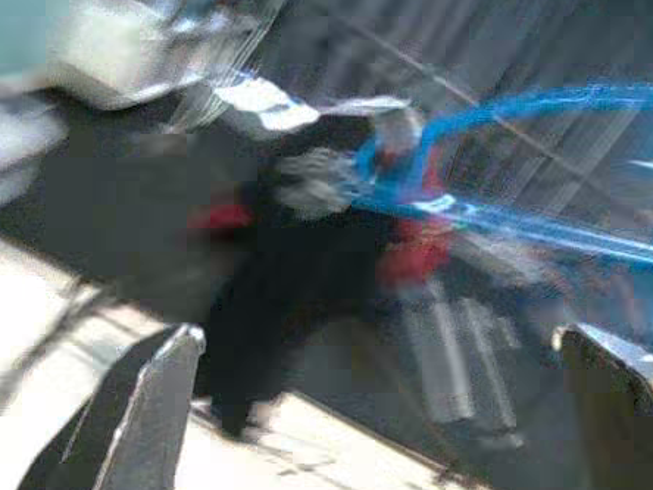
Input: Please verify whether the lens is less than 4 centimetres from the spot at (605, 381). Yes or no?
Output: no
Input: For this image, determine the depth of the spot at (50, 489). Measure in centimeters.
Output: 6.8 centimetres
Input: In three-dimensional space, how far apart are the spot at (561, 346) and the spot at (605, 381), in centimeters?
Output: 1.6 centimetres
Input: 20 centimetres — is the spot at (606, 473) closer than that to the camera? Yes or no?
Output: yes
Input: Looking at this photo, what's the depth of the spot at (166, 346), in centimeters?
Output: 9.4 centimetres
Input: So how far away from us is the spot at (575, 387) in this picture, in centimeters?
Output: 10.3 centimetres
